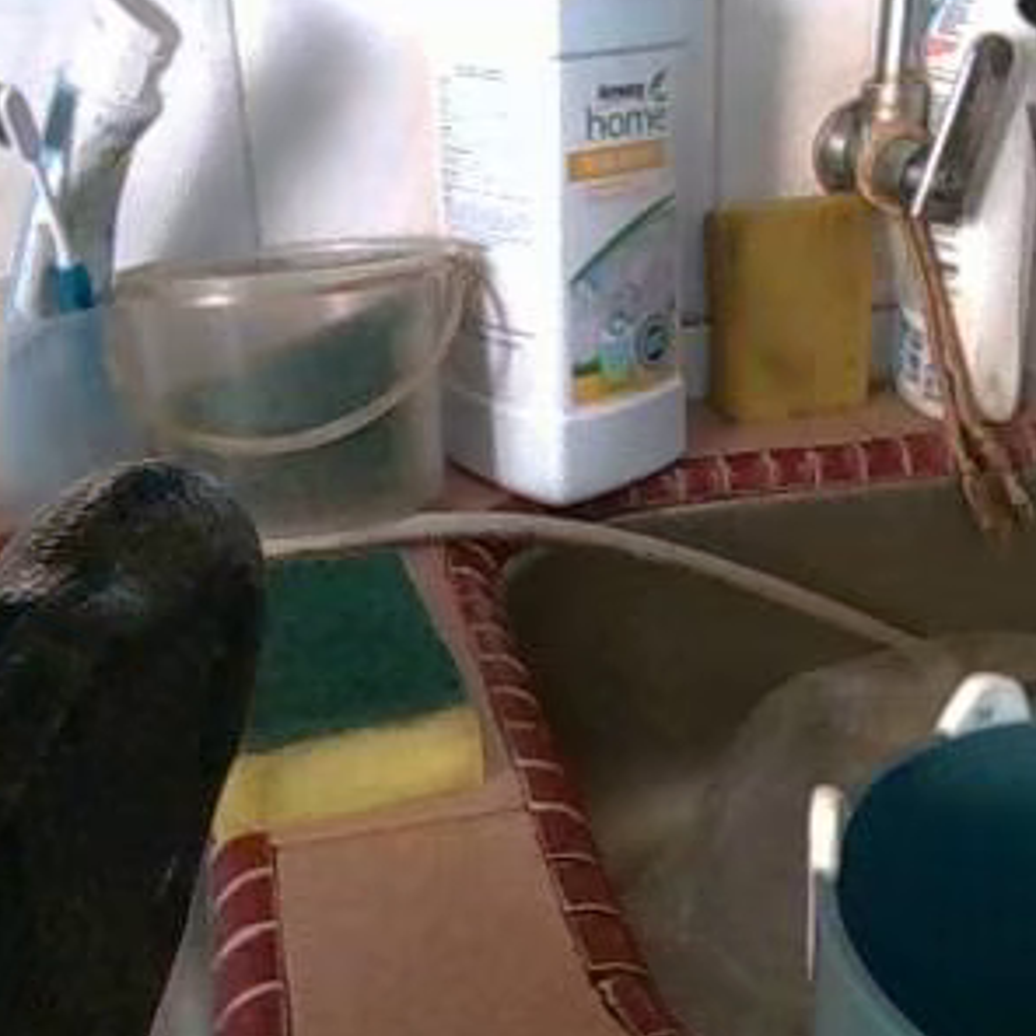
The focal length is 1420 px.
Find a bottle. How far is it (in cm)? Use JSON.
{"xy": [565, 26], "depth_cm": 45.3}
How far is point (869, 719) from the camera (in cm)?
49.2
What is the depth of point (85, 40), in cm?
44.1
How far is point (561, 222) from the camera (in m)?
0.474
